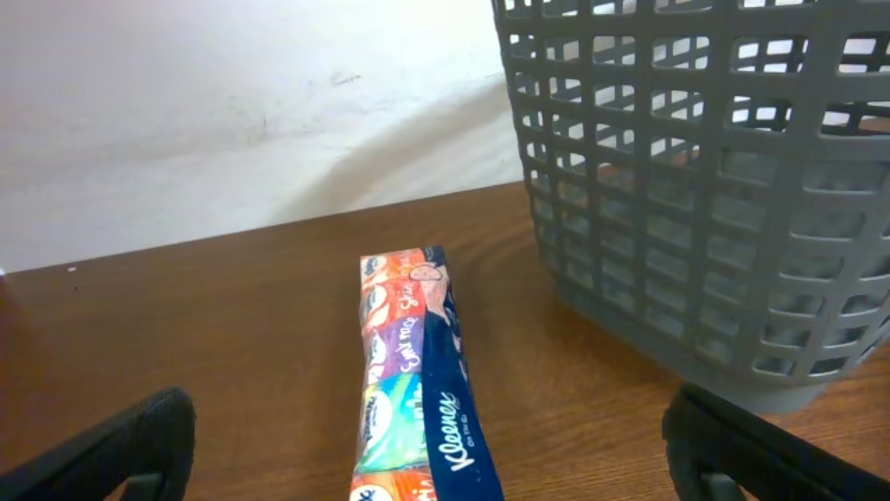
[request] What does the arm have to do, in the gripper's frame, to bring its fingertips to the basket near column 700, row 167 (inches)? Leave out the unit. Use signs: + is left and down and forward.
[reply] [-4.7, -0.6, 5.3]
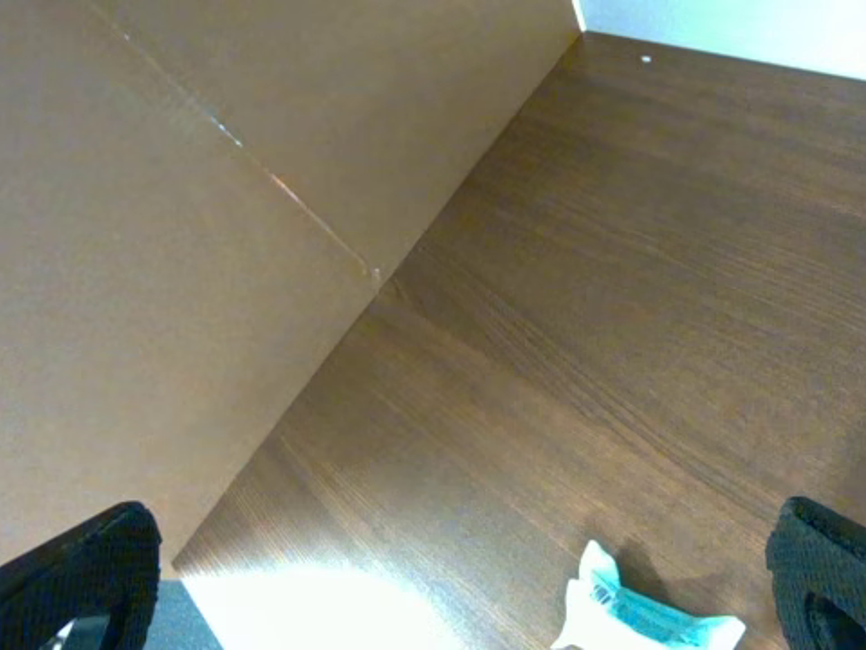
[request] What does the arm have to do, in the gripper's frame, to bring its fingertips to the pale green packet near column 616, row 622 (inches)? Leave out the unit. Use signs: + is left and down and forward.
[reply] [-3.6, 11.4, 8.0]
